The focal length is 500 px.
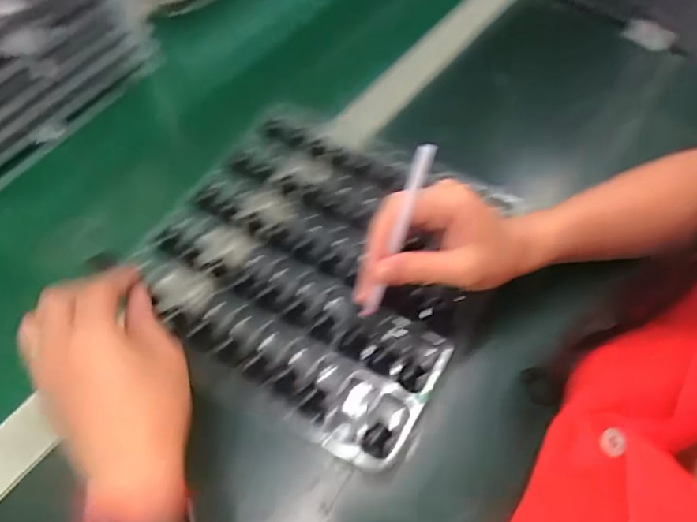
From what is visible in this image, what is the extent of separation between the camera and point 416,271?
30.5 cm

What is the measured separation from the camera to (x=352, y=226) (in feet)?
1.343

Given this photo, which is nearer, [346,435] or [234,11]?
[346,435]

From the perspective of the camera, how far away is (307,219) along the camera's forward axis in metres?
0.411

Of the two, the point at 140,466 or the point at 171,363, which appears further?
the point at 171,363

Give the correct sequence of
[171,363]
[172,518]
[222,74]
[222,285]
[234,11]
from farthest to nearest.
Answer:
1. [222,74]
2. [234,11]
3. [222,285]
4. [171,363]
5. [172,518]

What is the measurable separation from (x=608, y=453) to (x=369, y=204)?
257mm

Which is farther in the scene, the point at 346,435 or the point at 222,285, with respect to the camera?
the point at 222,285

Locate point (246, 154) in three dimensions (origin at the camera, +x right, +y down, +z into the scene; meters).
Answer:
(-0.092, -0.096, 0.450)

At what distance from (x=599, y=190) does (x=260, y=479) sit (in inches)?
13.04

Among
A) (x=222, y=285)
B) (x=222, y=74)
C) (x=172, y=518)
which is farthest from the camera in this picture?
(x=222, y=74)

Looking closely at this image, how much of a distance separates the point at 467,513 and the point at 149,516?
20.7cm

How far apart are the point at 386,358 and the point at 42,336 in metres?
0.210

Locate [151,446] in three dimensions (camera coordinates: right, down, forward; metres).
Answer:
(-0.099, 0.093, 0.251)

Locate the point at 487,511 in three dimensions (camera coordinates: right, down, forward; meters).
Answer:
(0.093, 0.167, 0.334)

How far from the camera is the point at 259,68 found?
1061 mm

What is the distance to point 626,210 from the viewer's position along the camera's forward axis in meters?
0.370

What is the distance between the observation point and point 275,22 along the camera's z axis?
88.4 cm

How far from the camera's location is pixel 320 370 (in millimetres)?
349

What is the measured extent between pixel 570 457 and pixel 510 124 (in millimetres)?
414

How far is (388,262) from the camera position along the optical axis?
0.990 feet

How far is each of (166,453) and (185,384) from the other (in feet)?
0.139

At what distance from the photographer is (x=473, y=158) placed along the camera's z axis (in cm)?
59.0
